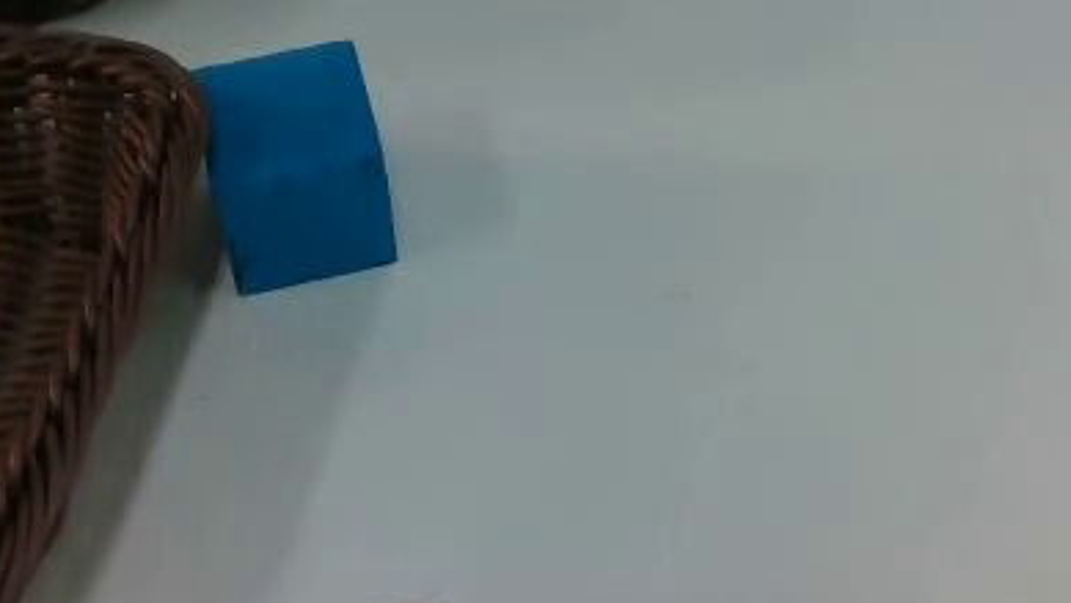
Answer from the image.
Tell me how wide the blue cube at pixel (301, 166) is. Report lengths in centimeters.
4.9 centimeters
